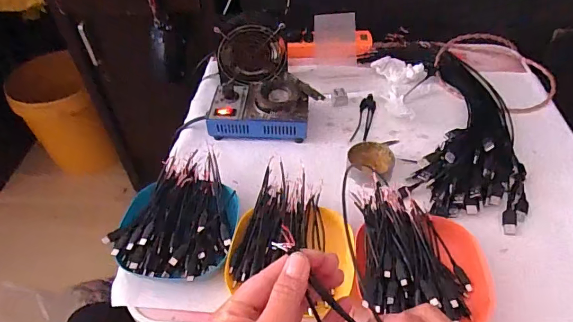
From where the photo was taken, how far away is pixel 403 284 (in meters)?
0.42

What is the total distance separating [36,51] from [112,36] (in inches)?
19.32

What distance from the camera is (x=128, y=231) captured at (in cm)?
47.9

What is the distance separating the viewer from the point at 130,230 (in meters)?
0.48

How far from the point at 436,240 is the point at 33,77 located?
48.27 inches

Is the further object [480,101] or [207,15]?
[207,15]

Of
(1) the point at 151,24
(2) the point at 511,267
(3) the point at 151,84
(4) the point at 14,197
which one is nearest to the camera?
(2) the point at 511,267

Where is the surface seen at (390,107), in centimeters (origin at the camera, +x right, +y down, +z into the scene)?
(16.5, -8.5, 66.7)

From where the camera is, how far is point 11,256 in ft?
4.34

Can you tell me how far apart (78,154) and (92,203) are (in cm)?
19.8

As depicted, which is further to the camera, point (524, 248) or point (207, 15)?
point (207, 15)

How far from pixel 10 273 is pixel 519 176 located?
1.43 m

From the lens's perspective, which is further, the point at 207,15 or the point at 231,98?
the point at 207,15

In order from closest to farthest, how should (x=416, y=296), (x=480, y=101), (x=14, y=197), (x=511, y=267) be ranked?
(x=416, y=296), (x=511, y=267), (x=480, y=101), (x=14, y=197)

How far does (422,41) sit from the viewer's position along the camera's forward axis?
0.81 m

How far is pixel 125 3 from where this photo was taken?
2.605 feet

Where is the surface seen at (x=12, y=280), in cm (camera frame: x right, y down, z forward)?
(-85.0, 37.3, 129.9)

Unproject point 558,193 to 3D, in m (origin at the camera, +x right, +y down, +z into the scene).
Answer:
(0.352, 0.041, 0.541)

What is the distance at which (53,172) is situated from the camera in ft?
4.79

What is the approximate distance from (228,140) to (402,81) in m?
0.32

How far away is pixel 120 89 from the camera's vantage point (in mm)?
970

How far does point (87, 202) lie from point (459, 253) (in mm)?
1438

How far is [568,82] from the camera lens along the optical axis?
874 mm
